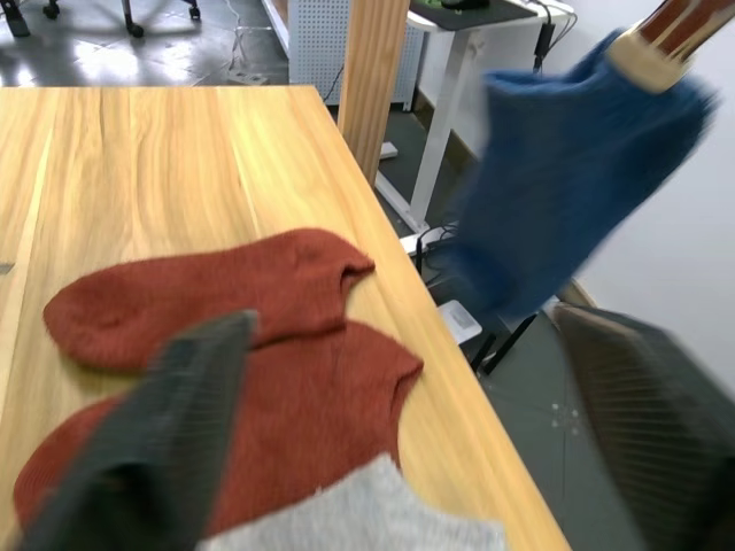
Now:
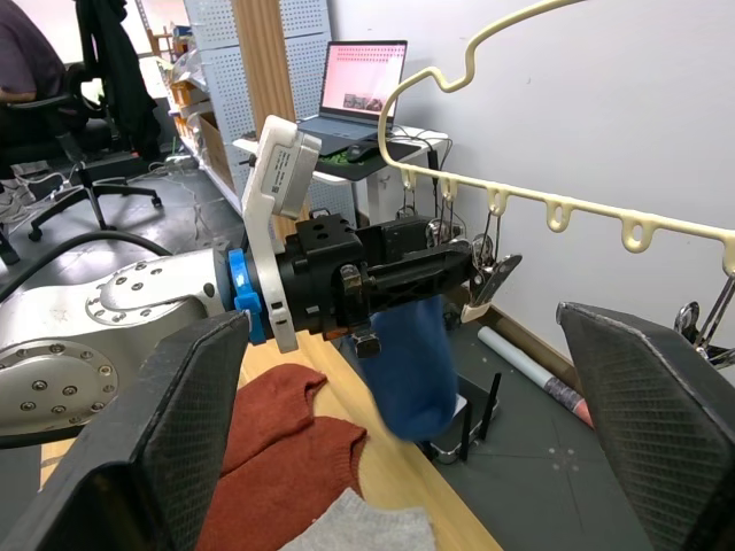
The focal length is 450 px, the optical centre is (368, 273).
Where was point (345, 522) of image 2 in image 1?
[369, 511]
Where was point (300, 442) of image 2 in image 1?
[319, 353]
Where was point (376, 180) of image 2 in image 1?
[464, 44]
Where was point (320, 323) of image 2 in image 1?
moved
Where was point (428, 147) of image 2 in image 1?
[547, 17]
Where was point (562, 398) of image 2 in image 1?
hidden
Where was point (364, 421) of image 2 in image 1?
[418, 343]
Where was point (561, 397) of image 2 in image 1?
hidden
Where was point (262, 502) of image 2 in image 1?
[240, 433]
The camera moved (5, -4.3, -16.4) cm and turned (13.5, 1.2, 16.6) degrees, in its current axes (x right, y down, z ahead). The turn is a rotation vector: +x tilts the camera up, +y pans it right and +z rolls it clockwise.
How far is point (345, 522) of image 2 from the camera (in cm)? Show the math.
Same point in image 1: (369, 511)
Lens distortion: small
Without the rotation = (369, 511) rotated by (-13.5, -1.2, -16.6) degrees = (456, 656)
Shift in y = 656 - 522 = 134 px
Pixels from centre = 656 - 273 = 383 px
Depth = (focal length * move down - pixels from centre * move ahead) / shift = (450 * (-4.3) - 383 * (-16.4)) / 134 = (-1935 - (-6281.2)) / 134 = 4346.2 / 134 = 32.4 cm
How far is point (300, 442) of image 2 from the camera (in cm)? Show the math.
Same point in image 1: (319, 353)
Lens distortion: small
Without the rotation = (319, 353) rotated by (-13.5, -1.2, -16.6) degrees = (348, 482)
Shift in x = 348 - 300 = 48 px
Pixels from centre = 348 - 368 = -20 px
Depth = (focal length * move right - pixels from centre * move ahead) / shift = (450 * 5 - (-20) * (-16.4)) / 48 = (2250 - 328) / 48 = 1922 / 48 = 40.0 cm
